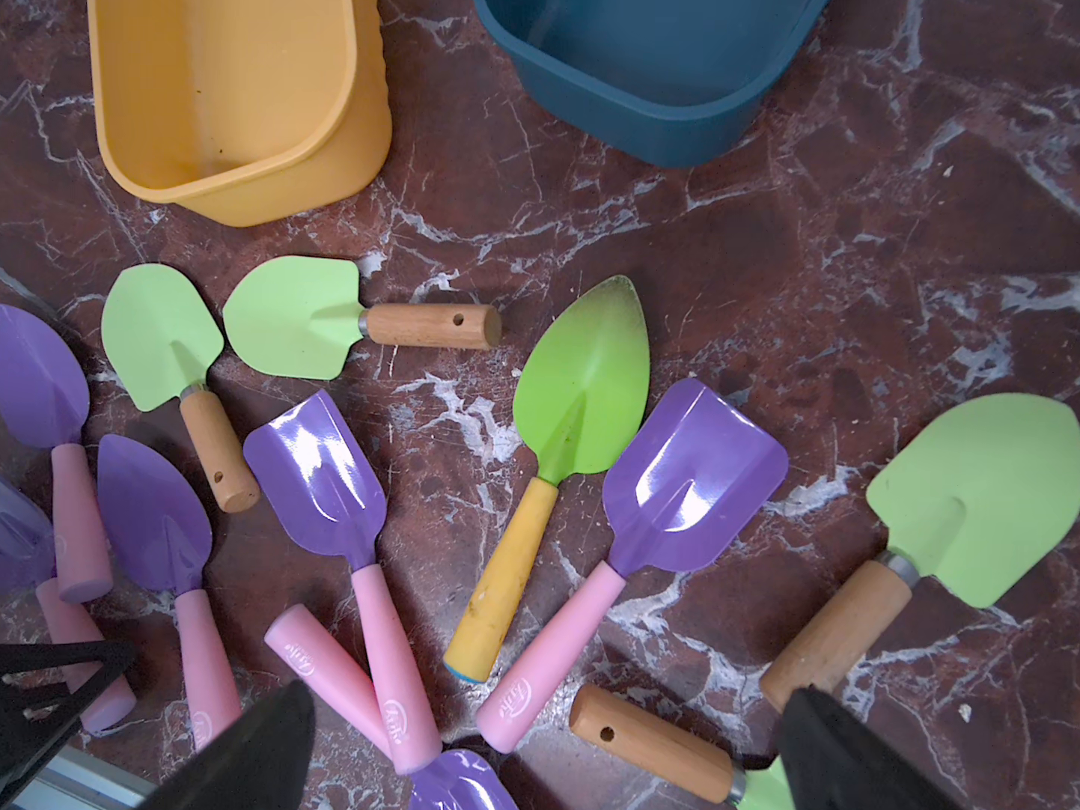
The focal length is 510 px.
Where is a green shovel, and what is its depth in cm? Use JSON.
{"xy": [975, 498], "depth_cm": 24.7}
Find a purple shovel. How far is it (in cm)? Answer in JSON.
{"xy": [696, 472], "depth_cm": 26.1}
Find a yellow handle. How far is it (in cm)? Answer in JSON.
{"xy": [471, 653], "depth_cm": 25.3}
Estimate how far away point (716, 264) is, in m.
0.281
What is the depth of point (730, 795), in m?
0.245
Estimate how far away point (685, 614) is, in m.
0.272
